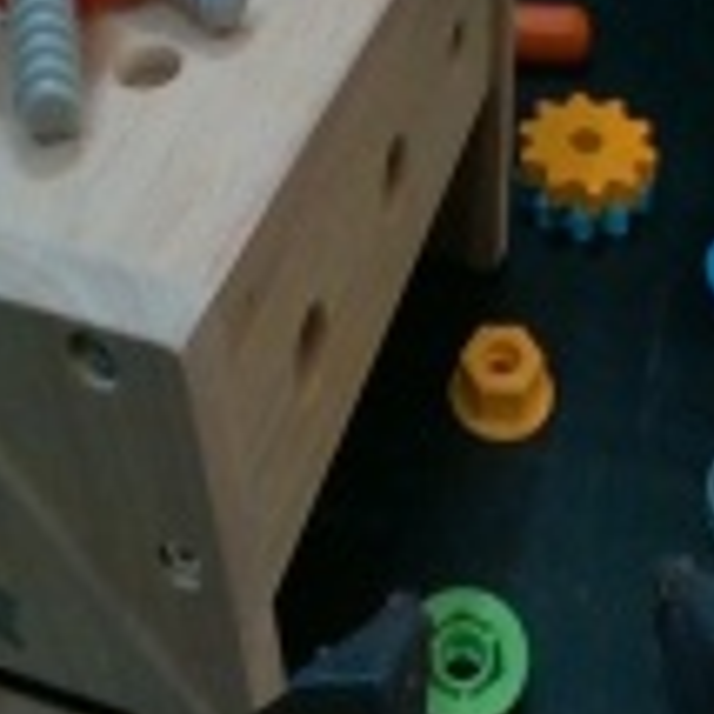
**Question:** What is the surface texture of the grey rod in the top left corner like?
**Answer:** Ridged, with raised bands

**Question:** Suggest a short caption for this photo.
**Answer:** Toy workbench and scattered plastic parts

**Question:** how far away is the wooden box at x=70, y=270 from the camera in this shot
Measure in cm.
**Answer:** Roughly 16.7 cm.

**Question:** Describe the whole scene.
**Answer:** A pale wooden structure with round holes fills the left side, with grey ridged pieces on top of it. On the dark surface to its right are a yellow gear above a blue toothed piece, a yellow-orange hex nut with a flange, and a green round piece with a hole. Dark gripper fingers reach in at the bottom, and part of a red-orange object shows at the top.

